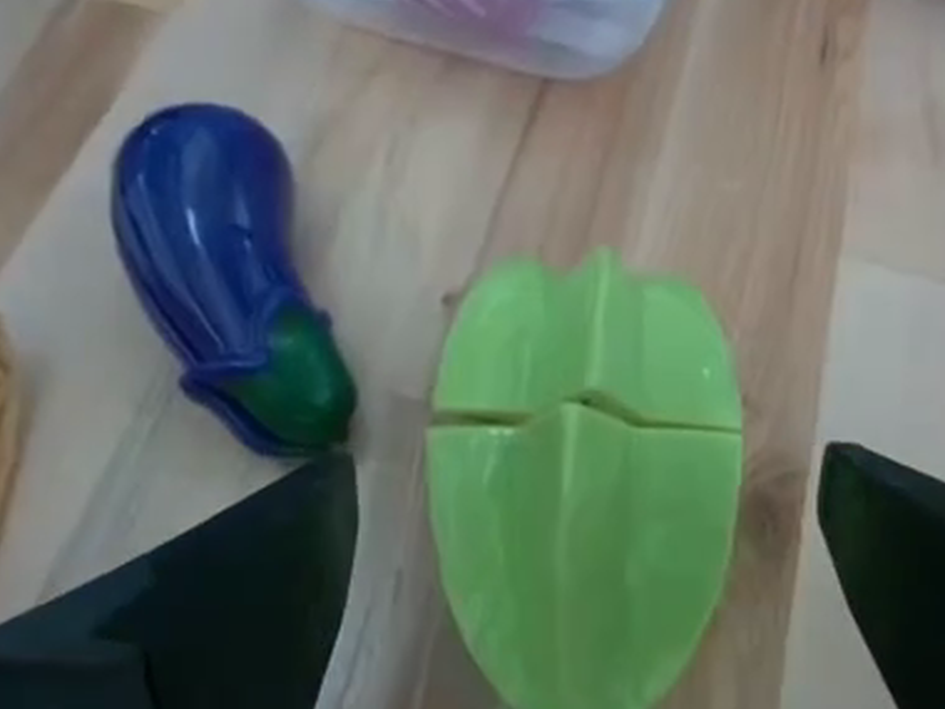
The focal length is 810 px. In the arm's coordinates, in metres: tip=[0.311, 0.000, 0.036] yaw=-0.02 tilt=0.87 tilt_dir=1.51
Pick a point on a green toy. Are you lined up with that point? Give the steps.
Green toy: at (583, 439)
Spot straight below the gripper: (580, 497)
Offset right in the picture: about 0.000 m
Offset up in the picture: about 0.008 m
Picture right, in the arm's axes = (cos(yaw), sin(yaw)) = (cos(-0.02), sin(-0.02)) = (1.000, -0.020)
Picture up, in the arm's axes = (-sin(yaw), cos(yaw)) = (0.020, 1.000)
Move = offset right * picture right + offset up * picture up = 0.000 * (1.000, -0.020) + 0.008 * (0.020, 1.000) = (0.000, 0.008) m
Target = tip + move = (0.311, 0.000) + (0.000, 0.008) = (0.311, 0.008) m
Distance to move = sqrt(0.000^2 + 0.008^2) = 0.008 m
Lined up (within 0.02 m)? 0.008 < 0.02, so yes
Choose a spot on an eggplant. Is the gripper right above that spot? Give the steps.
Eggplant: at (200, 202)
Spot straight below the gripper: (580, 497)
Offset right in the picture: about -0.067 m
Offset up in the picture: about 0.059 m
Picture right, in the arm's axes = (cos(yaw), sin(yaw)) = (cos(-0.02), sin(-0.02)) = (1.000, -0.020)
Picture up, in the arm's axes = (-sin(yaw), cos(yaw)) = (0.020, 1.000)
Move = offset right * picture right + offset up * picture up = -0.067 * (1.000, -0.020) + 0.059 * (0.020, 1.000) = (-0.066, 0.060) m
Target = tip + move = (0.311, 0.000) + (-0.066, 0.060) = (0.245, 0.060) m
Distance to move = sqrt((-0.066)^2 + 0.060^2) = 0.089 m
Lined up (within 0.02 m)? 0.089 >= 0.02, so no
